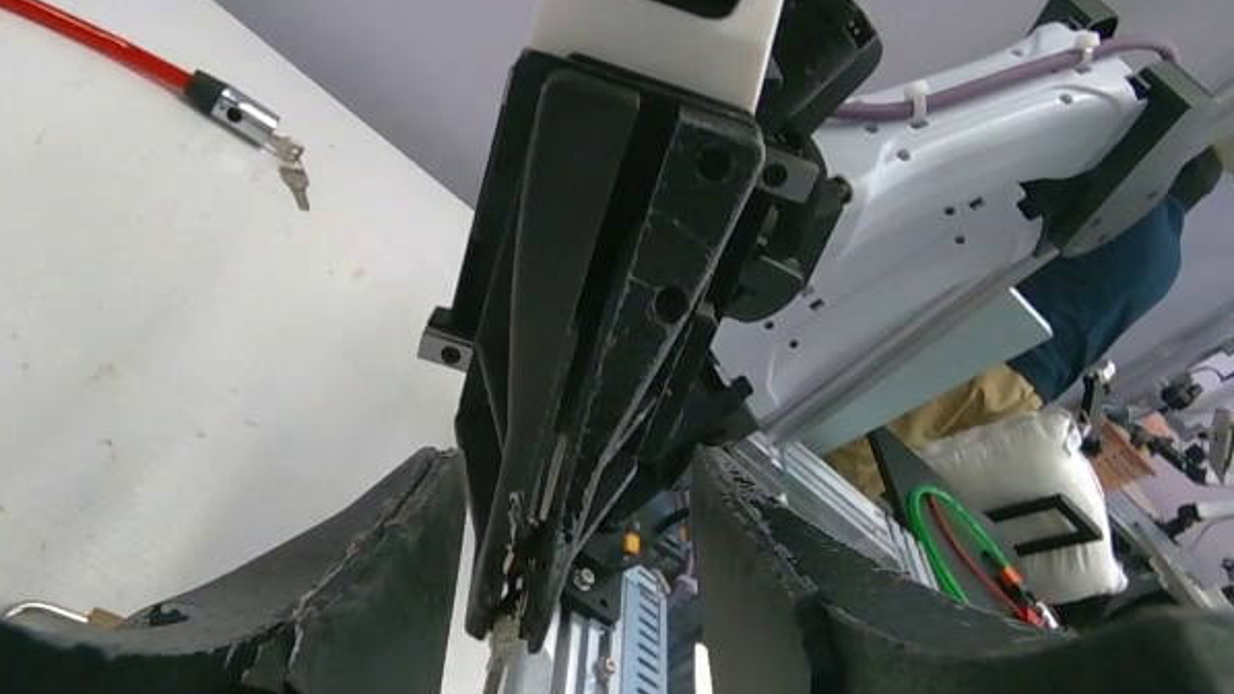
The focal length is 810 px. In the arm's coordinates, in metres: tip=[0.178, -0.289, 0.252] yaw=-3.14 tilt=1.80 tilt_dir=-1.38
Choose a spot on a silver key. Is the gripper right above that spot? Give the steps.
Silver key: pixel (506, 643)
Going straight down, the gripper lands at: (469, 564)
Gap right in the image ≈ 0.017 m
Gap up in the image ≈ -0.004 m
Image right, in the arm's axes = (cos(yaw), sin(yaw)) = (cos(-3.14), sin(-3.14)) = (-1.000, -0.002)
Image up, in the arm's axes = (-sin(yaw), cos(yaw)) = (0.002, -1.000)
Move = gap right · image right + gap up · image up = 0.017 · (-1.000, -0.002) + (-0.004) · (0.002, -1.000) = (-0.017, 0.004) m
Goal = tip + move = (0.178, -0.289) + (-0.017, 0.004) = (0.161, -0.285) m
Length of the move = √((-0.017)² + 0.004²) = 0.017 m
Lined up (within 0.02 m)? 0.017 < 0.02, so yes
